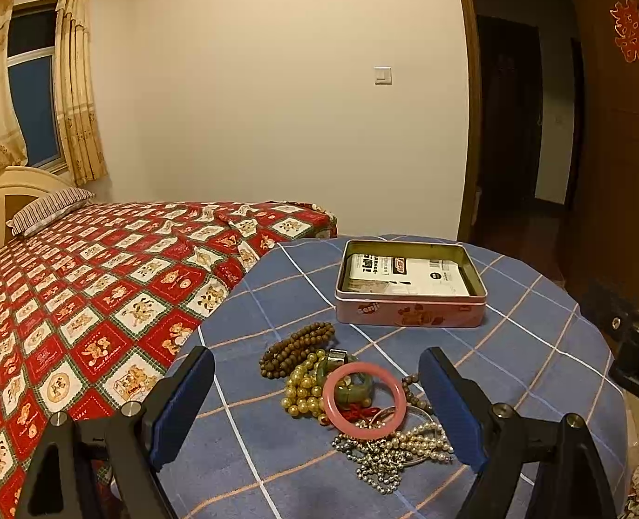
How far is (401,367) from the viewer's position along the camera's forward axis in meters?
0.293

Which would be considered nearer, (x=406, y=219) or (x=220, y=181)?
(x=406, y=219)

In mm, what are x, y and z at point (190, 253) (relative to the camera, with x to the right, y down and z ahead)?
(-262, -13, 545)

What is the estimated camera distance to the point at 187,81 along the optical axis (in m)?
1.548

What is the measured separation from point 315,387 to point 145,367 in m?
0.230

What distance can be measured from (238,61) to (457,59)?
1245 millimetres

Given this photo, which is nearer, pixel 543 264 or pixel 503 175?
pixel 543 264

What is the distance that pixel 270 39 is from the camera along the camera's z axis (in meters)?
1.284

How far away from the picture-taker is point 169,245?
1.979ft

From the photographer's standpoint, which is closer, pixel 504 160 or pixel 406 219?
pixel 406 219

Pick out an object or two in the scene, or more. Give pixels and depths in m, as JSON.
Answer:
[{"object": "blue plaid tabletop", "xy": [521, 346], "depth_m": 0.288}]

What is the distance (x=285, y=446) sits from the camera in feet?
0.703

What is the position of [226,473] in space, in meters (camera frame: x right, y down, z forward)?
(-0.078, 0.180, 0.183)

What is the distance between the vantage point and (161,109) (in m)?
1.711

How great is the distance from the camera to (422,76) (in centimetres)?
115.5

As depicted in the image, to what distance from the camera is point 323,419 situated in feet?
0.777

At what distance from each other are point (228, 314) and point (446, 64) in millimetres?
1468

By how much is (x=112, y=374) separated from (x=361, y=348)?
0.328 meters
